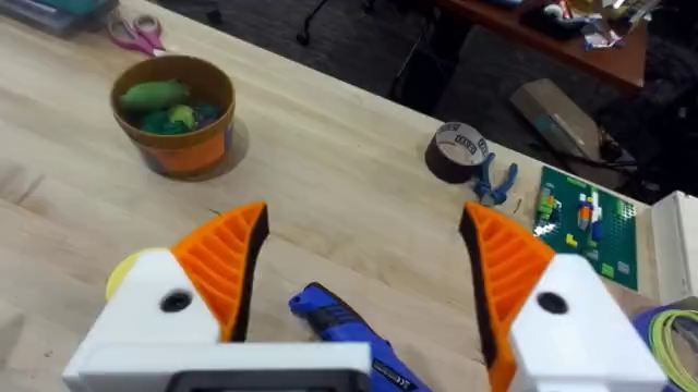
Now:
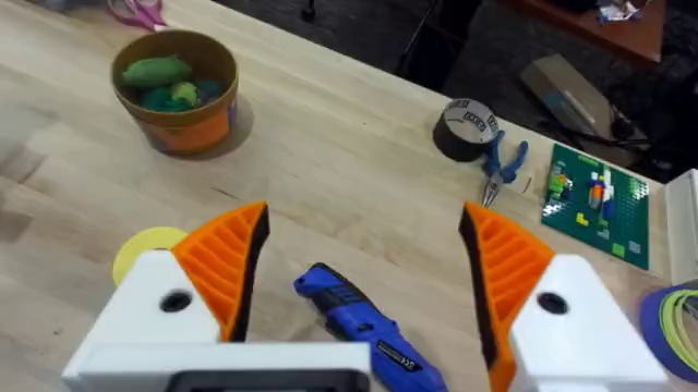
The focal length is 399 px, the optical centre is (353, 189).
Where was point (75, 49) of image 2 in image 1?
[75, 73]
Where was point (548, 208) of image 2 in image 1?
[538, 229]
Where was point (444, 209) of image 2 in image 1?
[436, 230]
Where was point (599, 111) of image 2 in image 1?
[588, 134]
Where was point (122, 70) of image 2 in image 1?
[121, 93]
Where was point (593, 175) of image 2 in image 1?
[582, 197]
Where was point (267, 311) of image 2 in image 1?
[261, 332]
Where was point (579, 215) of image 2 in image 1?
[569, 236]
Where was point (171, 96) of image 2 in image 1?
[169, 119]
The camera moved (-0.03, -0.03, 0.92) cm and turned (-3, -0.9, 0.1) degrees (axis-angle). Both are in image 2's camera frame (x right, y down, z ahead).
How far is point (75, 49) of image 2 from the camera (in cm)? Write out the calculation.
In image 1: (75, 73)
Lens distortion: small
Without the rotation = (75, 73) rotated by (3, 0.9, -0.1) degrees = (79, 52)
Shift in x = 79 − 75 = 4 px, too small to triangulate
Estimated depth ≈ 57.3 cm
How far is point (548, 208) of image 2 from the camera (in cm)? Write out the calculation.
In image 1: (538, 229)
Lens distortion: small
Without the rotation = (538, 229) rotated by (3, 0.9, -0.1) degrees = (545, 208)
Shift in x = 545 − 548 = -3 px, too small to triangulate
Estimated depth ≈ 57.9 cm
